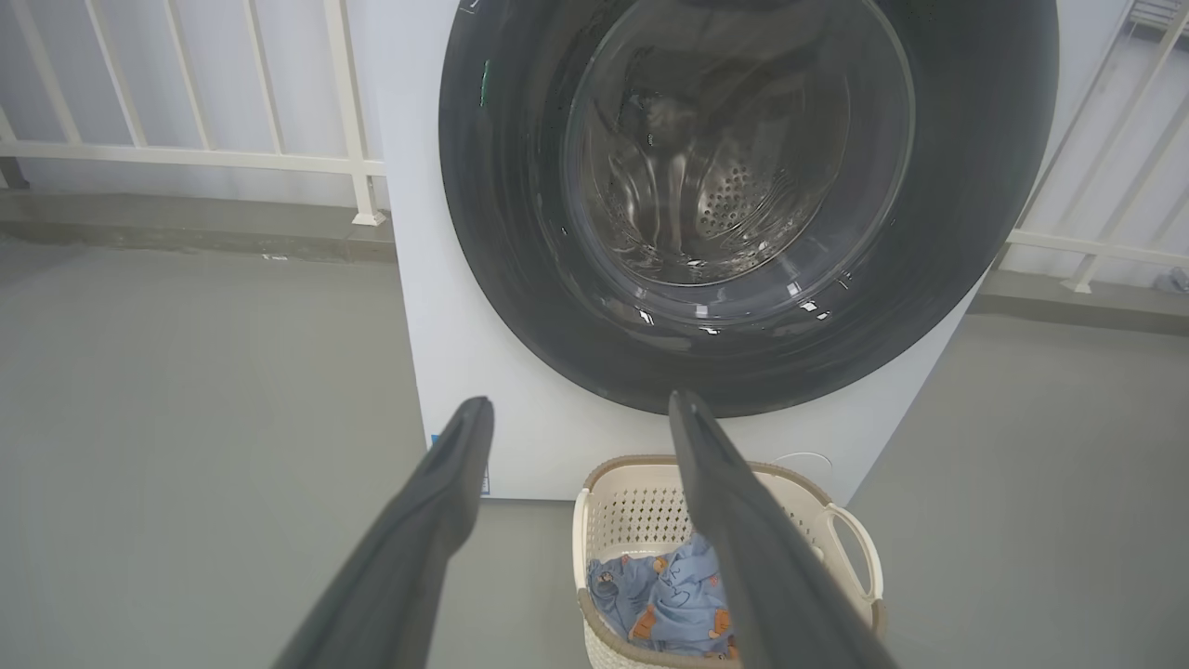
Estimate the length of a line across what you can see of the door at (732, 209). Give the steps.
True size ≈ 48.6 cm
Edges: (449, 209), (1022, 209)
Size in the image = 1022 - 449 = 573 px
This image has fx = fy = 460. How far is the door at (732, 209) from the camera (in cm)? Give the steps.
Distance from the camera = focal length · true size / size in the image = 460 · 48.6 / 573 = 39.0 cm
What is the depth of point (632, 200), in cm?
44.9
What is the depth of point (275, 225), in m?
1.23
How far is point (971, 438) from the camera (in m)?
0.89
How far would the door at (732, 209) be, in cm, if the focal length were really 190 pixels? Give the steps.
Distance from the camera = focal length · true size / size in the image = 190 · 48.6 / 573 = 16.1 cm
